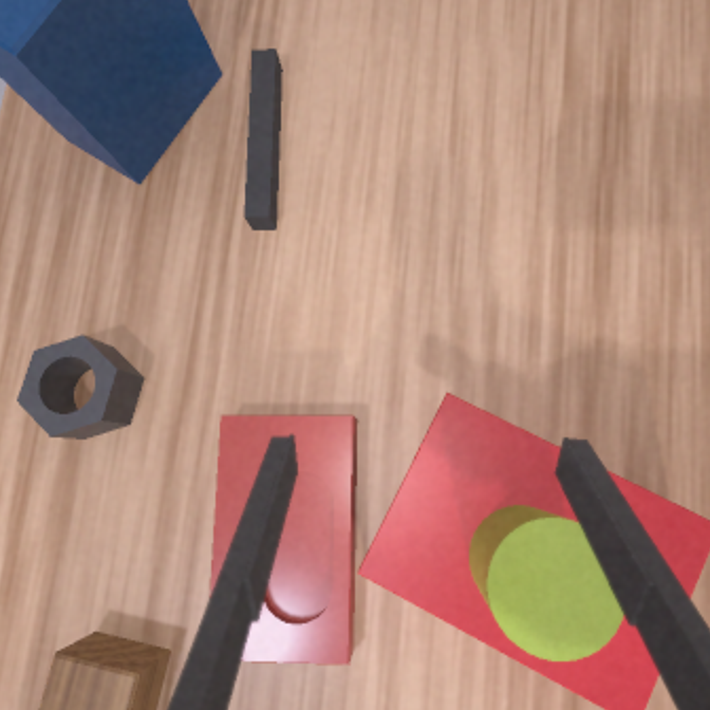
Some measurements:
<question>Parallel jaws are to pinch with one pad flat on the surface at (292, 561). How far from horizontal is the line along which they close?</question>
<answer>90 degrees</answer>
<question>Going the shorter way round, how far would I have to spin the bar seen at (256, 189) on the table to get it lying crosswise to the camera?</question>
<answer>89 degrees</answer>
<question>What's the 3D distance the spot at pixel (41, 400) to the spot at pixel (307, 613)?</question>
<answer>14.1 cm</answer>
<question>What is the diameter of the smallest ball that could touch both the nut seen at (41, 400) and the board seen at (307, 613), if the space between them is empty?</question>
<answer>4.6 cm</answer>
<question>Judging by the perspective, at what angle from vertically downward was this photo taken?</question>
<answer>15 degrees</answer>
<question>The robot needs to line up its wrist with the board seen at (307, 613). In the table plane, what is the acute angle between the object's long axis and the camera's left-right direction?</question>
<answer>89 degrees</answer>
